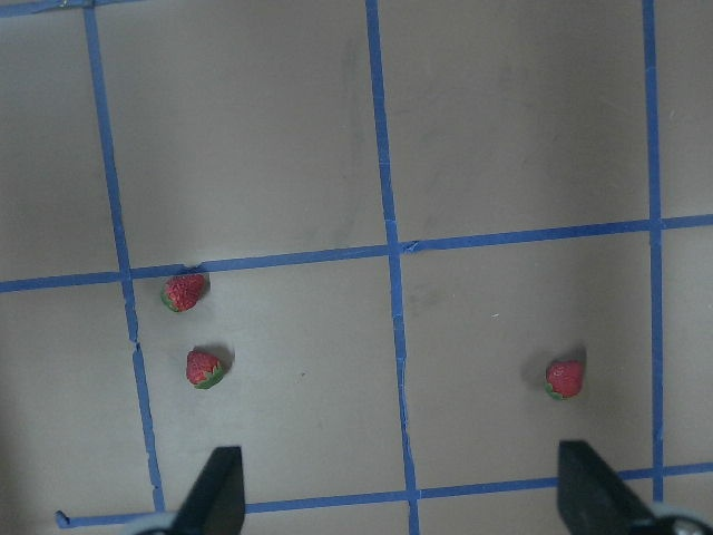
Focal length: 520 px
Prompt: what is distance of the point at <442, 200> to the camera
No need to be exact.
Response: About 46 centimeters

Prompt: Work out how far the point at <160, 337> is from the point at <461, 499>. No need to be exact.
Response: About 33 centimeters

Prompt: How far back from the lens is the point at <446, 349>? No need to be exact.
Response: About 48 centimeters

